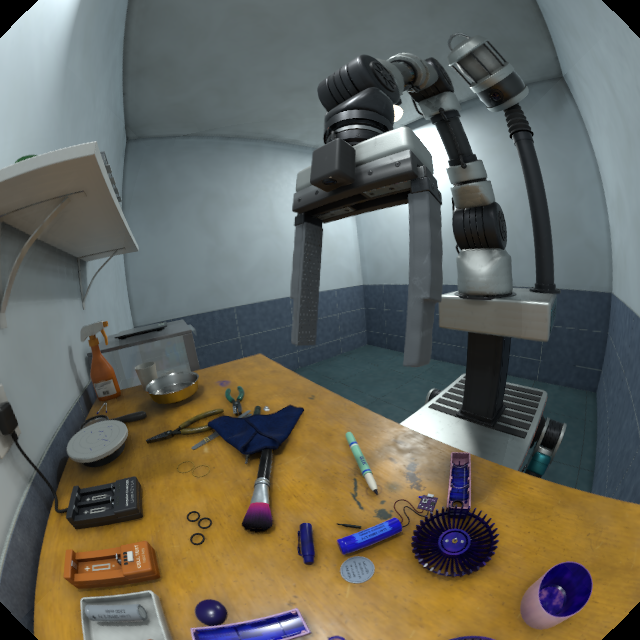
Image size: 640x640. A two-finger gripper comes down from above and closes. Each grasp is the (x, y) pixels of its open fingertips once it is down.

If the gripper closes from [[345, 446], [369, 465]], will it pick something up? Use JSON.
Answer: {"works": false, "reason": "slips"}

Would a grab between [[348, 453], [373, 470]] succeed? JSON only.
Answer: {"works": false, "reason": "slips"}

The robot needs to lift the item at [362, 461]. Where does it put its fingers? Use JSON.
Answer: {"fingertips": [[348, 465], [372, 459]]}

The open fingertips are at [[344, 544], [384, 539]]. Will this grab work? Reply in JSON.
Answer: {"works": false, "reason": "too_narrow"}

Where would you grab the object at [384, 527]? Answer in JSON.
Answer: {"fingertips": [[362, 527], [378, 553]]}

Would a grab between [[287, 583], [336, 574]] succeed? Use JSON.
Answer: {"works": false, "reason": "misses"}

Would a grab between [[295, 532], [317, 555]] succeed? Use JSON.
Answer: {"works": false, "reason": "finger_hits_object"}

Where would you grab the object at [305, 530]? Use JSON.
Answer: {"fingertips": [[286, 546], [325, 543]]}

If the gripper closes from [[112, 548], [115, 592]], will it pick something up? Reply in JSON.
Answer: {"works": true}

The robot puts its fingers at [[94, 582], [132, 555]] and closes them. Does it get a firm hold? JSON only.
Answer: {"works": false, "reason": "too_narrow"}

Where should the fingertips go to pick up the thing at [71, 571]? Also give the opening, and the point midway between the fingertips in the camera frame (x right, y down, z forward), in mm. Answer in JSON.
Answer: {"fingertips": [[114, 595], [115, 546]], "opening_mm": 72, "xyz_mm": [-217, 264, 110]}

